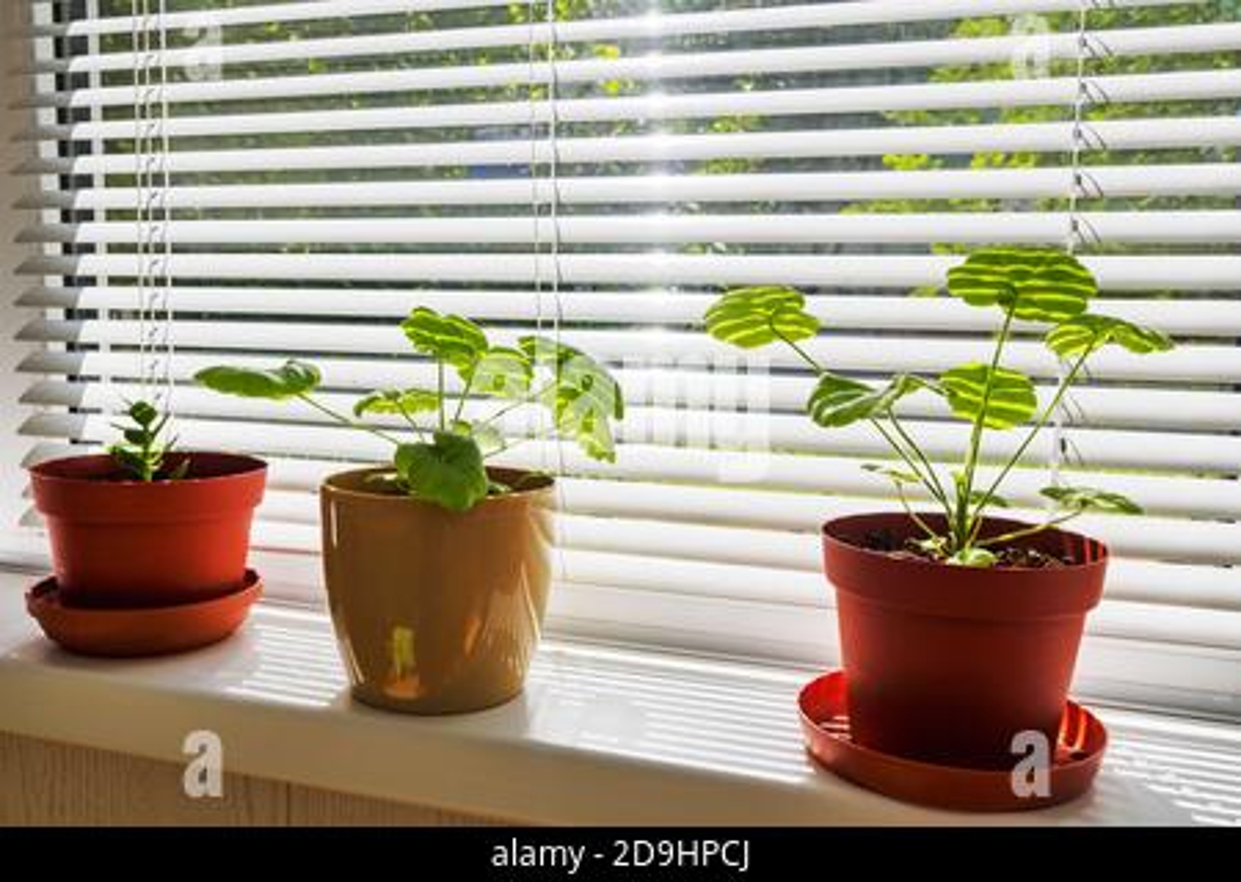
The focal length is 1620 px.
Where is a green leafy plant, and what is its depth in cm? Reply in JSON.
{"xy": [961, 387], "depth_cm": 70.7}
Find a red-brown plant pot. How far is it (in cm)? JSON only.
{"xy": [958, 640], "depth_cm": 66.9}
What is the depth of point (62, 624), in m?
0.834
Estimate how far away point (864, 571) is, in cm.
68.2
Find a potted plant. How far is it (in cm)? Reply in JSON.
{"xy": [961, 563], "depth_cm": 67.7}
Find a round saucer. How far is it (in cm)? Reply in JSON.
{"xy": [947, 778], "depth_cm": 67.2}
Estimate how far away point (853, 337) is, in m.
0.831
